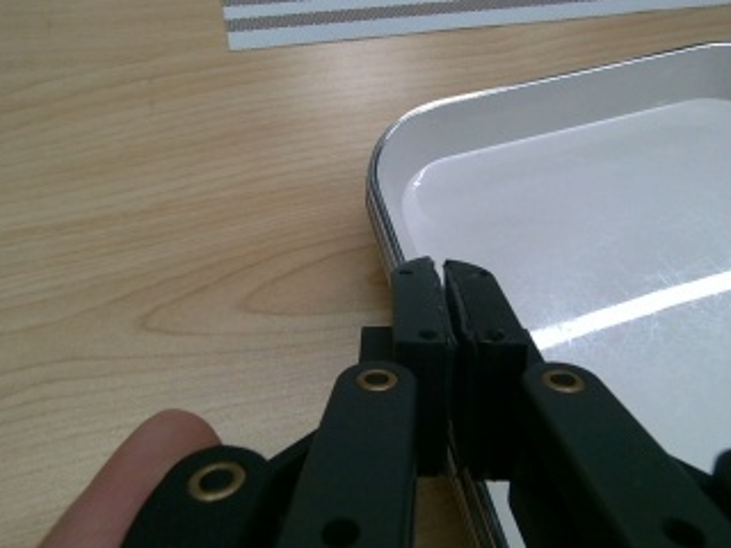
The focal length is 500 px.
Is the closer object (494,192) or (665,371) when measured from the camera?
(665,371)

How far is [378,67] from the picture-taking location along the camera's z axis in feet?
0.71

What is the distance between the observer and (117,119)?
0.19 m

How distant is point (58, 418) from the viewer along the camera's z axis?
12.9cm

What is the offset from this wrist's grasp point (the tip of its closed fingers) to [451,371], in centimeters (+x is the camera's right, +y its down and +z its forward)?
(-0.3, 0.8, -3.4)

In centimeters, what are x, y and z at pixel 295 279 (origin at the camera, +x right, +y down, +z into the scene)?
(-2.1, 0.2, 15.4)

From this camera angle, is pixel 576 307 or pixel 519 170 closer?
pixel 576 307

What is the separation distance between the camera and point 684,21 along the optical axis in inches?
9.74

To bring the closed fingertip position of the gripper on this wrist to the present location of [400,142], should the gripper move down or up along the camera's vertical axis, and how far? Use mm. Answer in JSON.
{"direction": "up", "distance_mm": 50}

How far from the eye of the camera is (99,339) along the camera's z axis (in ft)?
0.46

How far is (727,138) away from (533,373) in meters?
0.17

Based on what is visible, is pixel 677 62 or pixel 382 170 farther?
pixel 677 62

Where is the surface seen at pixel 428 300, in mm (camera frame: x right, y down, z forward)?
(11, 5, 88)

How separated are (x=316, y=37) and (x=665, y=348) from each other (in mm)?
192

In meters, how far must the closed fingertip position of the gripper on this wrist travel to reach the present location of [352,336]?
0.04

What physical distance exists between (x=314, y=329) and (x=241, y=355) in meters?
0.02

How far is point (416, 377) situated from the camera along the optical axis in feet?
0.25

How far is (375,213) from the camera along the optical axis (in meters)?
0.13

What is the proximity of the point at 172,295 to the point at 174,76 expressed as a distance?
10.8 cm

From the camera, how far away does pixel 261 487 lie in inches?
2.18

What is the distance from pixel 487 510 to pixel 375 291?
0.265 ft

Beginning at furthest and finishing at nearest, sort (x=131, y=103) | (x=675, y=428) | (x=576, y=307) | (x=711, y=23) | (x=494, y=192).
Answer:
(x=711, y=23)
(x=131, y=103)
(x=494, y=192)
(x=576, y=307)
(x=675, y=428)

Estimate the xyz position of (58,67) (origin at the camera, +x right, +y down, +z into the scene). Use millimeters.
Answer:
(-126, -85, 210)

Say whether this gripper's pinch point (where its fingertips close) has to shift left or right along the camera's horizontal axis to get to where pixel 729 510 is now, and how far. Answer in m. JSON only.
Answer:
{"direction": "right", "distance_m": 0.021}

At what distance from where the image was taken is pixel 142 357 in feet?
0.46

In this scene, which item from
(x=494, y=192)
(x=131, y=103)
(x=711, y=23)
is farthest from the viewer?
(x=711, y=23)

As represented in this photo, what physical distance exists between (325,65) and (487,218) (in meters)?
0.11
